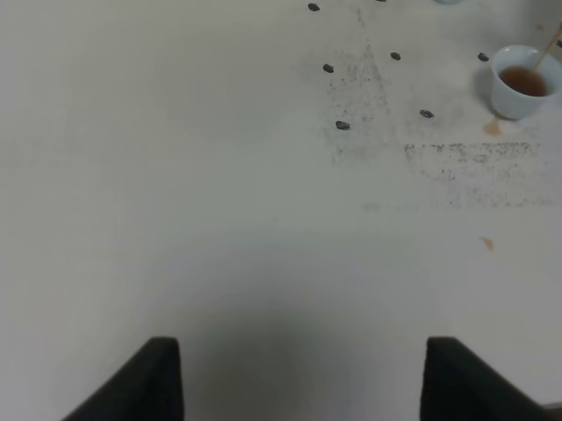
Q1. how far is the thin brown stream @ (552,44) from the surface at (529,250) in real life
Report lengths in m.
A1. 0.179 meters

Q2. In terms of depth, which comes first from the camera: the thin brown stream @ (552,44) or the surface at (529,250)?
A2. the surface at (529,250)

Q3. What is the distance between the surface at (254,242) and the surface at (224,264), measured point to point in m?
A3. 0.025 meters

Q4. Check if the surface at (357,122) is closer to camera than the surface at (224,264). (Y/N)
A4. N

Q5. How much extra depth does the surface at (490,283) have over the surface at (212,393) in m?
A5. 0.050 meters

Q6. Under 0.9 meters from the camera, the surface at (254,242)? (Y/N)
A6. Y

